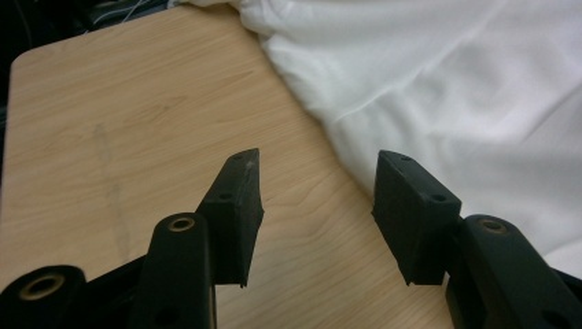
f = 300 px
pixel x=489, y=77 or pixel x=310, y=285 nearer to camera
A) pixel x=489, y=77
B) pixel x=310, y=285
B

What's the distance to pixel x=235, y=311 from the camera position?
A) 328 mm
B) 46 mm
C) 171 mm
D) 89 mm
C

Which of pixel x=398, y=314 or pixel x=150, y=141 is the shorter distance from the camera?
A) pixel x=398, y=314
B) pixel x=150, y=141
A

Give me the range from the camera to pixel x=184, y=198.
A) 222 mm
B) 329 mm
A

